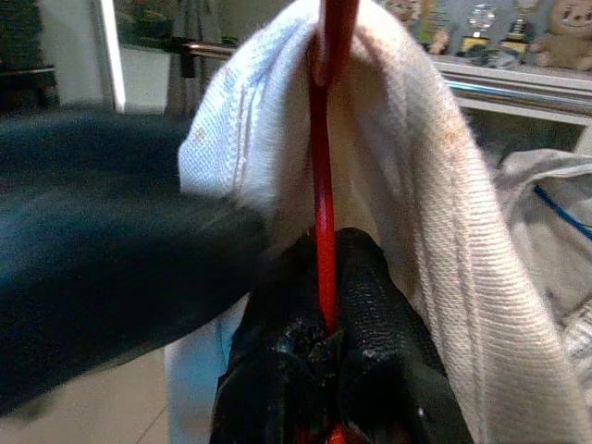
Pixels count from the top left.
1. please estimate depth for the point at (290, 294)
6.9 centimeters
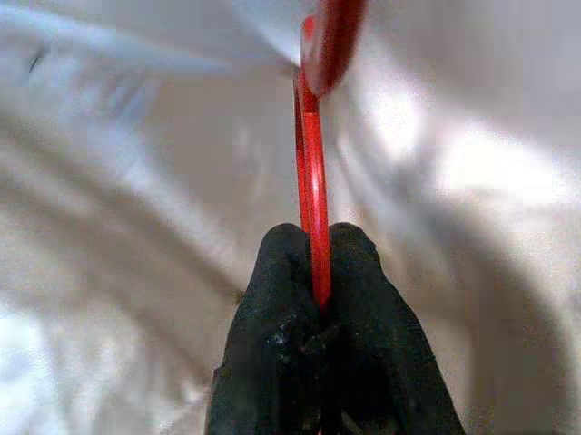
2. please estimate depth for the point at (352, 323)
6.4 centimeters
